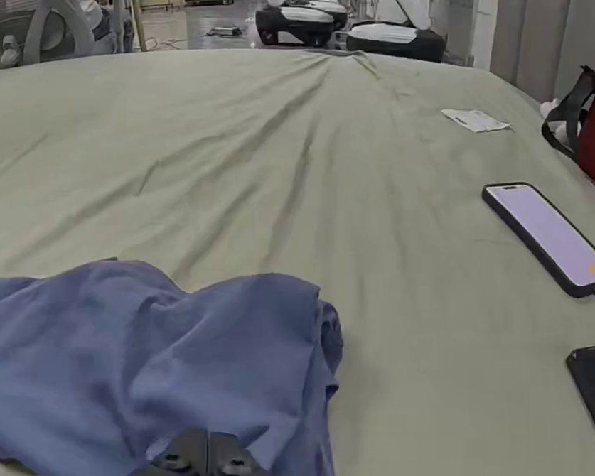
### Quick one: depth of the spot at (37, 328)? Report lengths in cm. Round it.
The camera is 18cm from the spot at (37, 328).

### Depth check: which is nearer the camera, the spot at (527, 94) or the spot at (0, 189)?
The spot at (0, 189) is closest.

### i need the depth for the spot at (382, 385)
Report lengths in cm. Round it.
Its depth is about 22cm.

### which of the spot at (483, 15) and the spot at (83, 300) does the camera see from farther away
That would be the spot at (483, 15).

### Tell me how far into the scene the spot at (140, 163) sits, measured from the camera. Report lengths in cm. Round it.
It's roughly 41cm from the lens.

